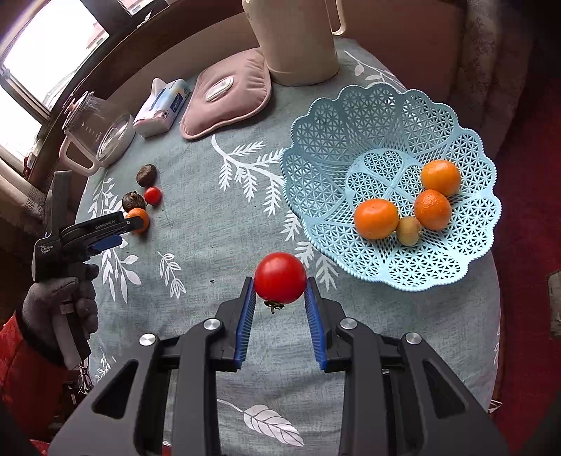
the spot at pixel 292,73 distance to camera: 0.28 m
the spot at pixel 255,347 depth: 0.19 m
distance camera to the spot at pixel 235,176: 0.26 m
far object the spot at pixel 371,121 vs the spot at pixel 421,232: the spot at pixel 371,121
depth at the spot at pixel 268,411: 0.17 m
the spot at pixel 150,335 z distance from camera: 0.07 m
